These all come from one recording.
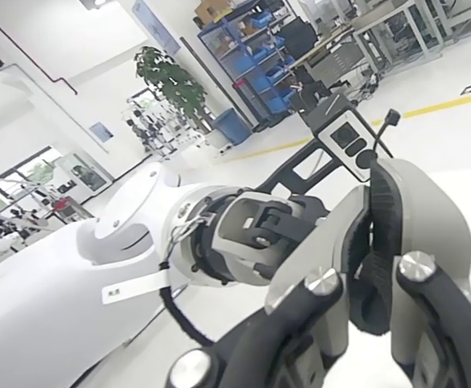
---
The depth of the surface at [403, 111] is 2.6m.
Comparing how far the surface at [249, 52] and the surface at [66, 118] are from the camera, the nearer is the surface at [249, 52].
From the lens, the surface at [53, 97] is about 7.3m away.
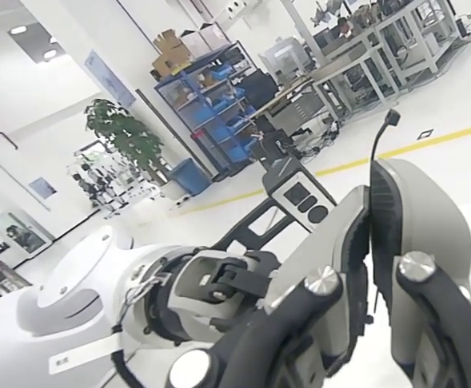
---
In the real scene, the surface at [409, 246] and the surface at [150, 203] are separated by 6.4m, point to point.
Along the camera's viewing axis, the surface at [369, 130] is 3.2m out.
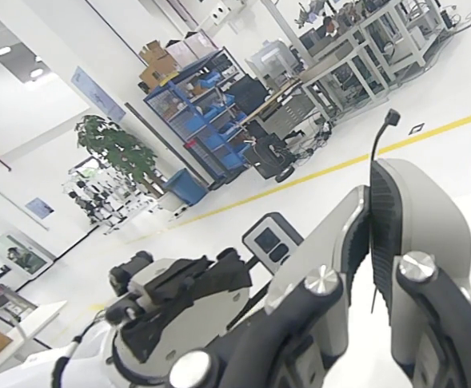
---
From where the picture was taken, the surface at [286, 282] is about 0.1m away.
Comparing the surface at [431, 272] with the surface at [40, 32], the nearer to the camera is the surface at [431, 272].
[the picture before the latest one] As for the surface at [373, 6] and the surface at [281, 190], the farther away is the surface at [373, 6].
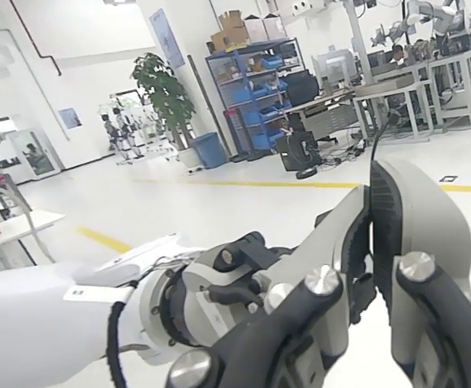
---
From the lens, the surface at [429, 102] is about 3.4m away.
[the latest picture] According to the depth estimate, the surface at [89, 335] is 0.3m from the camera.
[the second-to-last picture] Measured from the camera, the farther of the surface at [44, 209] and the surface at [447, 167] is the surface at [44, 209].
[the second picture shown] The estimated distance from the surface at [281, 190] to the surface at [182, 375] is 0.2m.
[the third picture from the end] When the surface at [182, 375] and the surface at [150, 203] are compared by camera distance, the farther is the surface at [150, 203].
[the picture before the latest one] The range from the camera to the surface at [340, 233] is 0.1m.
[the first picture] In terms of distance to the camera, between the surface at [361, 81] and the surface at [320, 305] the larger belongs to the surface at [361, 81].
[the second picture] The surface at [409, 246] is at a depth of 0.1m.
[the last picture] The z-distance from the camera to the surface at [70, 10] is 7.6m.
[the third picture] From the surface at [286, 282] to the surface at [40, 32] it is 4.8m.
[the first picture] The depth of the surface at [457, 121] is 1.9m.
